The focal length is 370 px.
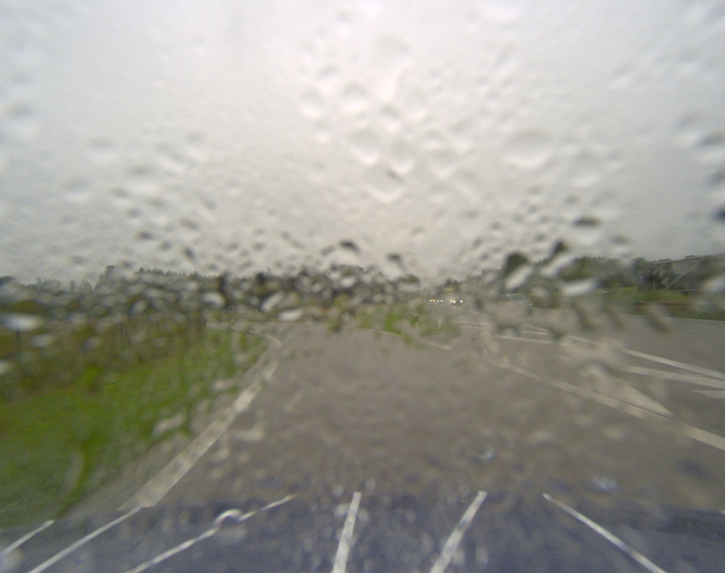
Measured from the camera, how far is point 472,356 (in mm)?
10093

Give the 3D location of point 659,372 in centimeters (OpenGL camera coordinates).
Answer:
(571, -167, -711)

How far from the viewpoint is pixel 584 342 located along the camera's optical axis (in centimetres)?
1159

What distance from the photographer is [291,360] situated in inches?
441

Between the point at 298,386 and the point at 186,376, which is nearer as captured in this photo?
the point at 298,386

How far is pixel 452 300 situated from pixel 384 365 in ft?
240

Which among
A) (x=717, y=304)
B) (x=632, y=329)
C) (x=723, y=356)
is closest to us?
(x=723, y=356)

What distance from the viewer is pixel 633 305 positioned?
24.0 m

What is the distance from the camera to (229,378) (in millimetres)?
8491

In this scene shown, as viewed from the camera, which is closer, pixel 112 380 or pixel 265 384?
pixel 265 384

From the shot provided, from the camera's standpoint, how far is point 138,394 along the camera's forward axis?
787 centimetres

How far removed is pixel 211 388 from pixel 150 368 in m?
4.77

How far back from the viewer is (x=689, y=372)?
23.2 feet

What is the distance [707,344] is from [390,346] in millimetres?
9137

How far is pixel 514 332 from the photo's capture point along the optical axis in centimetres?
1573

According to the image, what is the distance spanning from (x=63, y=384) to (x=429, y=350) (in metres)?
9.48

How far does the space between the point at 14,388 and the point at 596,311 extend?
32.4 metres

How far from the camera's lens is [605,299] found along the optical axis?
94.3ft

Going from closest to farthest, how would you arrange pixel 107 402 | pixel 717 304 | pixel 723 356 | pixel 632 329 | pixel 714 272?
1. pixel 107 402
2. pixel 723 356
3. pixel 632 329
4. pixel 717 304
5. pixel 714 272

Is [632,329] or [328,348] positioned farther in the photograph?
[632,329]

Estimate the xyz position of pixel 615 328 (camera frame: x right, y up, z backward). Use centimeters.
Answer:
(1032, -177, -1515)

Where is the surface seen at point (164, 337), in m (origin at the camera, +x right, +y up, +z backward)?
(-7.20, -1.88, -13.19)

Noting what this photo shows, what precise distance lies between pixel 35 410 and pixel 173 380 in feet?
9.64
